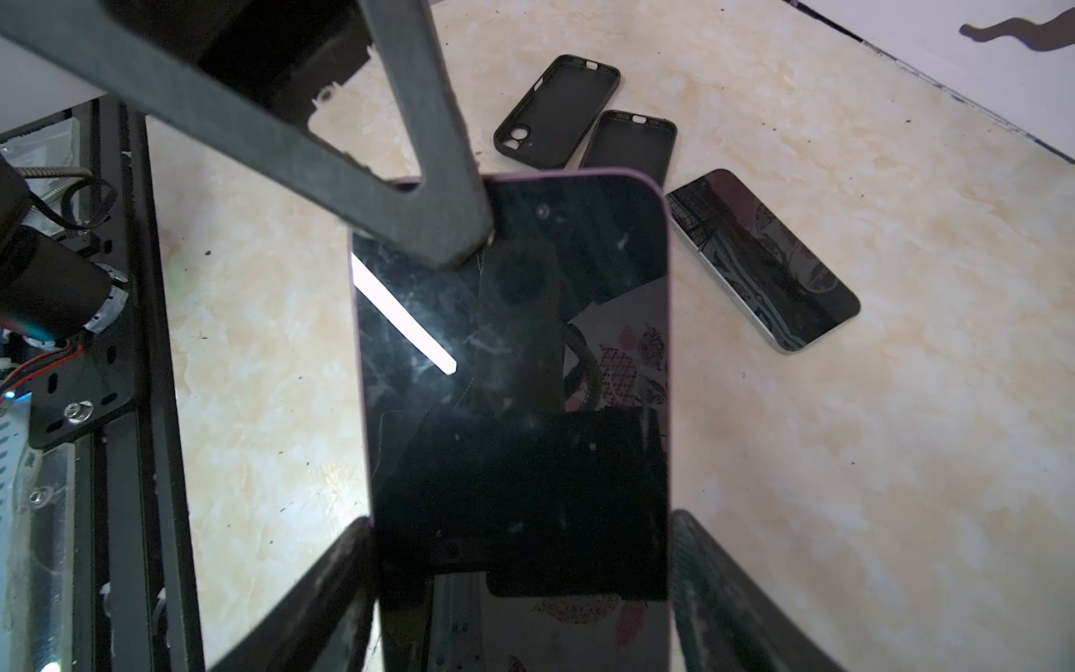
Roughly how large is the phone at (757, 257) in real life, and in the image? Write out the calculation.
True size: about 14.5 cm
Endpoints: (691, 182), (826, 334)
Size in the image = sqrt((826 - 691)^2 + (334 - 182)^2) = 203 px
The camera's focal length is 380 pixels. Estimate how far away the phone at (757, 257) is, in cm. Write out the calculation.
Distance from the camera = focal length * true size / size in the image = 380 * 14.5 / 203 = 27.1 cm
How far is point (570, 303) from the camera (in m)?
0.083
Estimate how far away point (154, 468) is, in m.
0.254
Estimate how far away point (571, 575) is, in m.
0.088
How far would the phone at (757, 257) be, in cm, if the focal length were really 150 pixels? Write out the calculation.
Distance from the camera = focal length * true size / size in the image = 150 * 14.5 / 203 = 10.7 cm
